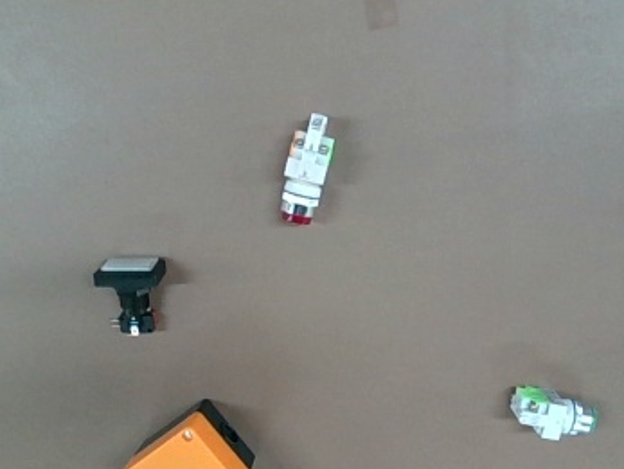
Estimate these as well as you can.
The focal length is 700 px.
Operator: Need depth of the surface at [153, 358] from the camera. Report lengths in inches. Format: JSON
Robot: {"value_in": 23.2}
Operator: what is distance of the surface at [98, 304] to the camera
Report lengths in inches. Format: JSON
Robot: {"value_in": 23.0}
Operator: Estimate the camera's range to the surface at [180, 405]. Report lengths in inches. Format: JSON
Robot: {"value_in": 23.4}
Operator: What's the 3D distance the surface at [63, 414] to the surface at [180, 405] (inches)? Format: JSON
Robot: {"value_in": 4.1}
